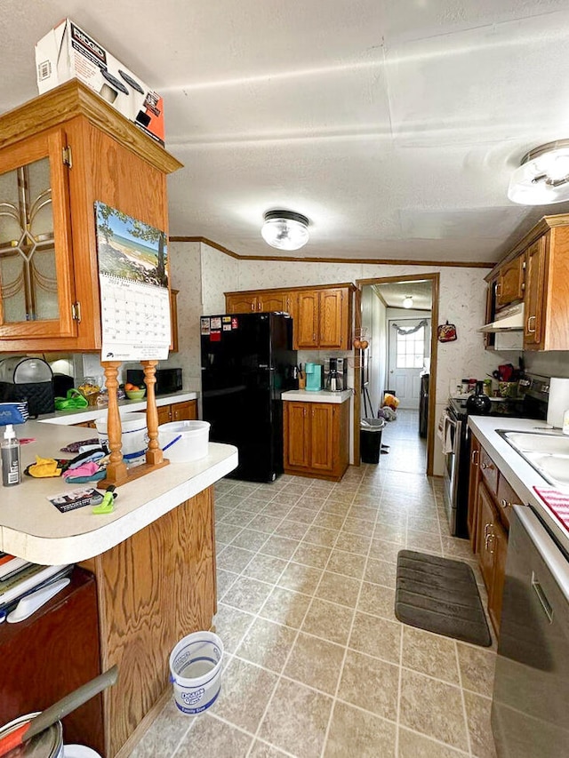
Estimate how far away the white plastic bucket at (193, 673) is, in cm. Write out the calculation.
Edges: (196, 631), (196, 714)
Real size ~ 33.9 cm
Apparent size = 714 - 631 = 83 px
Focal length ~ 320 px
Depth = focal length * real size / apparent size = 320 * 33.9 / 83 = 130.7 cm
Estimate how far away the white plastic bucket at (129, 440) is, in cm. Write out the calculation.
Edges: (98, 436), (148, 436)
Real size ~ 20.9 cm
Apparent size = 148 - 98 = 50 px
Depth = focal length * real size / apparent size = 320 * 20.9 / 50 = 133.8 cm
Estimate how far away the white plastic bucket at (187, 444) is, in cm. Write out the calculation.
Edges: (158, 441), (209, 441)
Real size ~ 20.9 cm
Apparent size = 209 - 158 = 51 px
Depth = focal length * real size / apparent size = 320 * 20.9 / 51 = 131.1 cm
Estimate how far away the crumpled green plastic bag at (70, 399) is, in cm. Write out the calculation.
Edges: (54, 402), (87, 400)
Real size ~ 30.3 cm
Apparent size = sqrt((87 - 54)**2 + (402 - 400)**2) = 33 px
Depth = focal length * real size / apparent size = 320 * 30.3 / 33 = 293.8 cm
